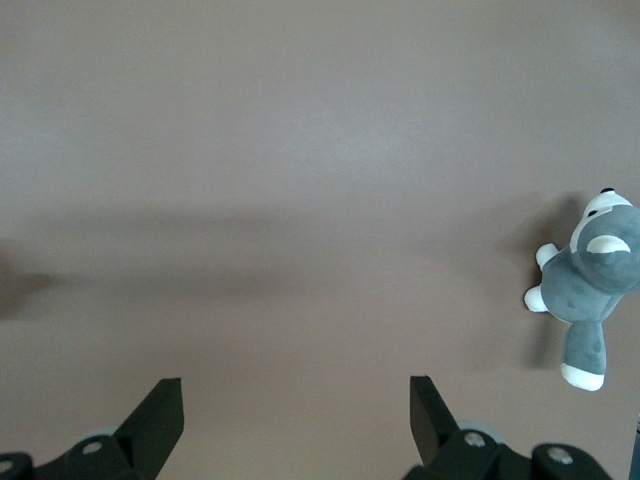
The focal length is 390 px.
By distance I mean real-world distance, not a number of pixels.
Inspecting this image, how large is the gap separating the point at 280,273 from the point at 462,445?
497mm

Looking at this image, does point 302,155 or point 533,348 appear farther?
point 533,348

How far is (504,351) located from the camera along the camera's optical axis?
2.088 feet

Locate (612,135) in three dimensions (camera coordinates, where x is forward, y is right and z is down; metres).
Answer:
(0.589, 0.446, -0.163)

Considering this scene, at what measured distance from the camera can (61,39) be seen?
0.515m

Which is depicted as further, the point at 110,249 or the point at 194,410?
the point at 194,410

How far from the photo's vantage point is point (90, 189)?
54.8 cm

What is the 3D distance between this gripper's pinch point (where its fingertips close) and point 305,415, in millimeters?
516

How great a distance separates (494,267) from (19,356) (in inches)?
29.21

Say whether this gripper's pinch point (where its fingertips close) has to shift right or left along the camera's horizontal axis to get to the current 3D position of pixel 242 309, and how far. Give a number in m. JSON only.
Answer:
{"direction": "left", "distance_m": 0.111}

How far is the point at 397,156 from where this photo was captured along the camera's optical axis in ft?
1.877

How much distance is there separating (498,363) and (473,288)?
5.53 inches

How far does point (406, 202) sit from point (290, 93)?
0.761ft

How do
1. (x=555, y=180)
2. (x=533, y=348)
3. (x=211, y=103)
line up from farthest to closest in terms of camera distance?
1. (x=533, y=348)
2. (x=555, y=180)
3. (x=211, y=103)

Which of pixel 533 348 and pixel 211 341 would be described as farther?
pixel 533 348

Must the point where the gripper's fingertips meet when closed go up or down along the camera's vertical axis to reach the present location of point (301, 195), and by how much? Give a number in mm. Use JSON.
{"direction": "up", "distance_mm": 128}

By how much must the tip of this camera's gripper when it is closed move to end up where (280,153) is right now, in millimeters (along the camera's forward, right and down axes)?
(396, -50, -187)

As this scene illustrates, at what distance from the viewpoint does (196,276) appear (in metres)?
0.579

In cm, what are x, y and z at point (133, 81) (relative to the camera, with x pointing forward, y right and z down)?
(53.0, -26.1, -22.1)

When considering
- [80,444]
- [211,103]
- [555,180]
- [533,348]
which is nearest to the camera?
[80,444]

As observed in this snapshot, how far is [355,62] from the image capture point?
0.547 m

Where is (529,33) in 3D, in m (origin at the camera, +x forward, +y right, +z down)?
(0.556, 0.301, -0.302)

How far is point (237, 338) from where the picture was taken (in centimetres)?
59.9

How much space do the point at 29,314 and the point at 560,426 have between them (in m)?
0.882

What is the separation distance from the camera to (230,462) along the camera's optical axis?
2.075ft

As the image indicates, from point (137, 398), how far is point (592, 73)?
85.3 centimetres

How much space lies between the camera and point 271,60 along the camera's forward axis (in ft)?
1.766
